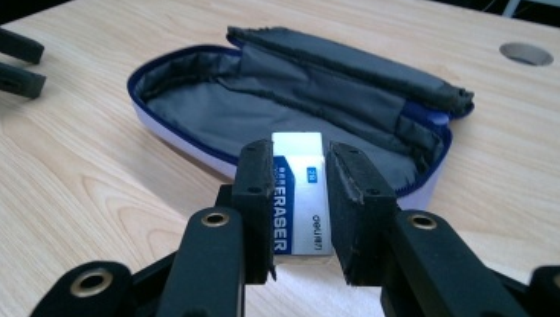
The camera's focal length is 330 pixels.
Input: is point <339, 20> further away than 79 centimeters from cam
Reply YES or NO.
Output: NO.
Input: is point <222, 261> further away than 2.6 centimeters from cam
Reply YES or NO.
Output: YES.
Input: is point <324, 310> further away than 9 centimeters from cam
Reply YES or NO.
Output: YES.
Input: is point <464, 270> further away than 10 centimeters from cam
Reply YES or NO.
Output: NO.
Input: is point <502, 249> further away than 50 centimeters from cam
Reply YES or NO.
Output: NO.
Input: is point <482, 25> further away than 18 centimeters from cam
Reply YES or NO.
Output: YES.
